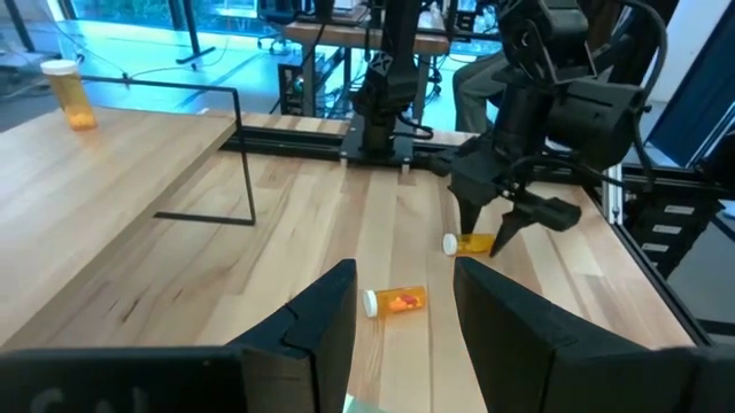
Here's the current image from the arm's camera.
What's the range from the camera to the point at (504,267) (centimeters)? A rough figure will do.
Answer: About 46 cm from the camera.
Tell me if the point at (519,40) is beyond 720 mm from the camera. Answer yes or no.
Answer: No.
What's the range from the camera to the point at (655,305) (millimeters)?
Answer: 424 mm or so.
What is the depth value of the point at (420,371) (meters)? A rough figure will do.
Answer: Roughly 0.34 m from the viewpoint.
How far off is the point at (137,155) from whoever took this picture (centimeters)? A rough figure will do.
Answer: 34 cm.
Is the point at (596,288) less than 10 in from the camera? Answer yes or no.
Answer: No.
